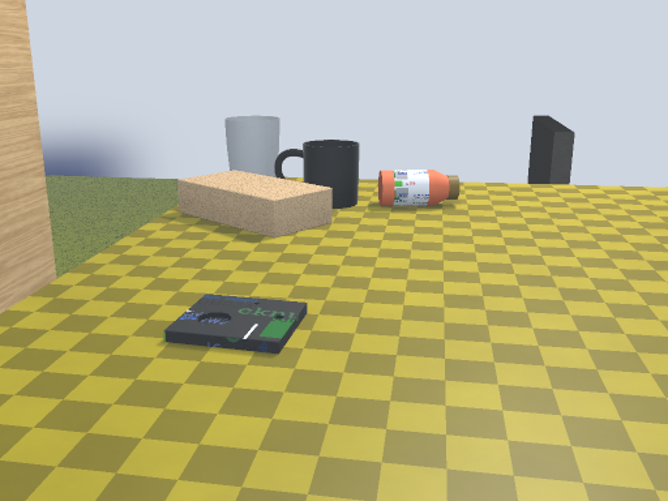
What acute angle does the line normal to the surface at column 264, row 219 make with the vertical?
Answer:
90°
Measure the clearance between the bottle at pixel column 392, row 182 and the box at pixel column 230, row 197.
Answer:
9.2 cm
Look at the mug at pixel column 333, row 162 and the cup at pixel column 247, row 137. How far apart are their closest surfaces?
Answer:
2.6 cm
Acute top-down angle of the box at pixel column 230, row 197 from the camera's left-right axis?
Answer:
43°
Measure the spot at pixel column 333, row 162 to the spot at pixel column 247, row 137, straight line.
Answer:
13.4 cm
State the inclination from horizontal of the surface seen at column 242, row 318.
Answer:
0°
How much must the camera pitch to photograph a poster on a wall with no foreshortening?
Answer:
16°
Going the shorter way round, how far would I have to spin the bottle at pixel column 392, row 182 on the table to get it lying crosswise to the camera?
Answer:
3°
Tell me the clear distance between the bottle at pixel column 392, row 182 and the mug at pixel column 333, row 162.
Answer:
2.6 cm
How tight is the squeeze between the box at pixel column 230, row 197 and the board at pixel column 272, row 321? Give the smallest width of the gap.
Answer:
20.0 cm
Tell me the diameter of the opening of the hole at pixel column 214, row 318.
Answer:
2.5 cm
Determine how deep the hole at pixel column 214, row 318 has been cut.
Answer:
0.4 cm
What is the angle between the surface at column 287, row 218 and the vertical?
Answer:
0°
